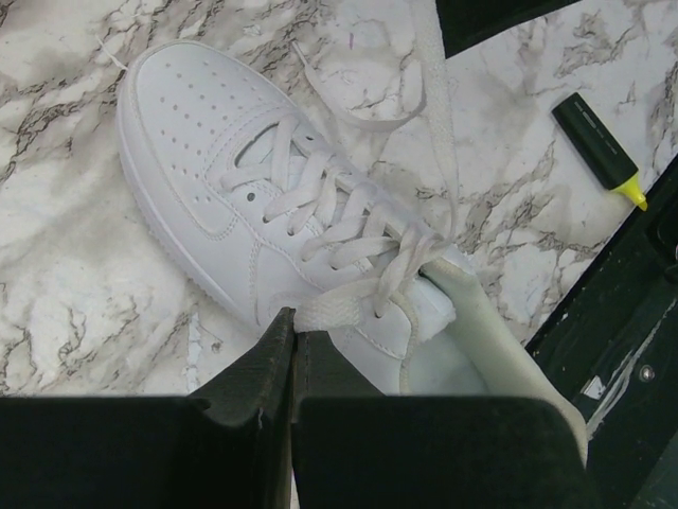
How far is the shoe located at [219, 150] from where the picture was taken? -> 21.2 centimetres.
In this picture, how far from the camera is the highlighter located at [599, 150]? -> 33.0 centimetres.
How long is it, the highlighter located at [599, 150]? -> 10.1 centimetres.
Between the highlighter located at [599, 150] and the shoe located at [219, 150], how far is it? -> 27.6 centimetres.
